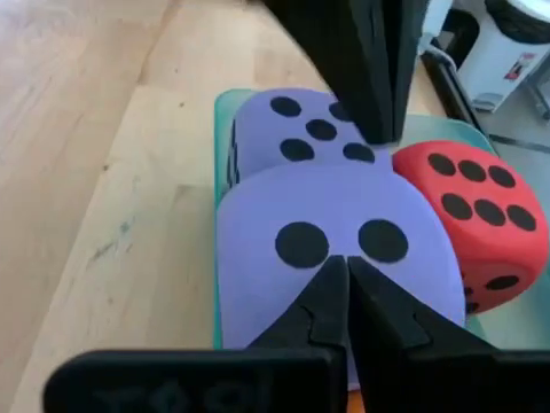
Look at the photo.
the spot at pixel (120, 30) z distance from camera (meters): 0.377
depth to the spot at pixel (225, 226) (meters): 0.130
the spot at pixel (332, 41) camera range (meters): 0.134
